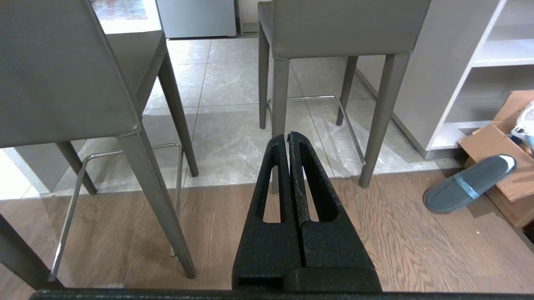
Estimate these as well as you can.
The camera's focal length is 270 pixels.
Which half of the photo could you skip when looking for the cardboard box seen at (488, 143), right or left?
left
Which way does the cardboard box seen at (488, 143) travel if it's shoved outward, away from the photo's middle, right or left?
right
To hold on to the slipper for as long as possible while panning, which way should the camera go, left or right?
right
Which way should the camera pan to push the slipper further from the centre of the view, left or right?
left
